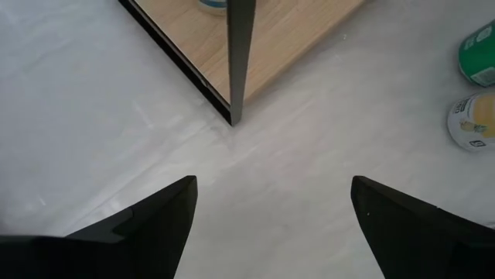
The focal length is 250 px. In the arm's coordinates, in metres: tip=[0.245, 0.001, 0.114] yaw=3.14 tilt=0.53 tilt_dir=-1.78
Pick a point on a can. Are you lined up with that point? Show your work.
Can: pixel (476, 49)
Spot straight below the gripper: (245, 186)
Error right in the picture ≈ 0.219 m
Error up in the picture ≈ 0.125 m
Picture right, in the arm's axes = (cos(yaw), sin(yaw)) = (cos(3.14), sin(3.14)) = (-1.000, 0.002)
Picture up, in the arm's axes = (-sin(yaw), cos(yaw)) = (-0.002, -1.000)
Move = error right × picture right + error up × picture up = 0.219 × (-1.000, 0.002) + 0.125 × (-0.002, -1.000) = (-0.219, -0.125) m
Goal = tip + move = (0.245, 0.001) + (-0.219, -0.125) = (0.026, -0.124) m
Length of the move = √((-0.219)² + (-0.125)²) = 0.252 m
Lined up (within 0.02 m)? 0.252 ≥ 0.02, so no
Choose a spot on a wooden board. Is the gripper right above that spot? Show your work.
Wooden board: pixel (292, 22)
Spot straight below the gripper: (245, 186)
Error right in the picture ≈ 0.035 m
Error up in the picture ≈ 0.133 m
Picture right, in the arm's axes = (cos(yaw), sin(yaw)) = (cos(3.14), sin(3.14)) = (-1.000, 0.002)
Picture up, in the arm's axes = (-sin(yaw), cos(yaw)) = (-0.002, -1.000)
Move = error right × picture right + error up × picture up = 0.035 × (-1.000, 0.002) + 0.133 × (-0.002, -1.000) = (-0.035, -0.133) m
Goal = tip + move = (0.245, 0.001) + (-0.035, -0.133) = (0.210, -0.132) m
Length of the move = √((-0.035)² + (-0.133)²) = 0.138 m
Lined up (within 0.02 m)? 0.138 ≥ 0.02, so no
